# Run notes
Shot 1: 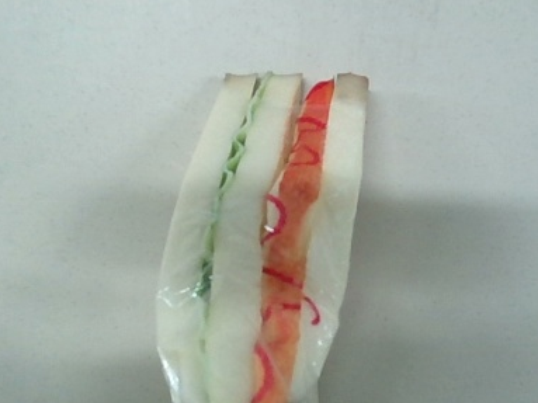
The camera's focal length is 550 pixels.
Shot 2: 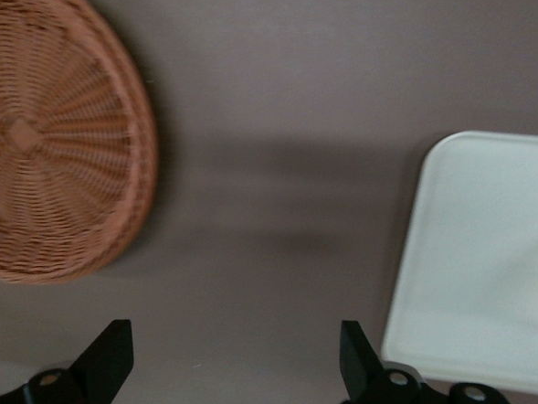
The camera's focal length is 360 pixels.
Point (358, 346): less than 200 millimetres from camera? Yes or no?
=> yes
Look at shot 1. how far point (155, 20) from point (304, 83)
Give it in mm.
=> 56
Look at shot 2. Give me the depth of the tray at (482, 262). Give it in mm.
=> 347
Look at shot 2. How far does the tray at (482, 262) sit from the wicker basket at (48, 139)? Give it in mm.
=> 446
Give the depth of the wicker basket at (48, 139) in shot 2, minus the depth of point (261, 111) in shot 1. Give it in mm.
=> 183
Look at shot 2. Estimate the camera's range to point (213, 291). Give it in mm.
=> 395
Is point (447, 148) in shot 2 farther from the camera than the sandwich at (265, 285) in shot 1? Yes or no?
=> yes
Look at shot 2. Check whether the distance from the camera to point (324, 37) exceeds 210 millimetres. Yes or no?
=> yes
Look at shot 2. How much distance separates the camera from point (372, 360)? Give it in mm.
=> 114
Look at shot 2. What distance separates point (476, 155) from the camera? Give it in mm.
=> 317
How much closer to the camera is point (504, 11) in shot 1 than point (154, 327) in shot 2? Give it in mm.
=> 229
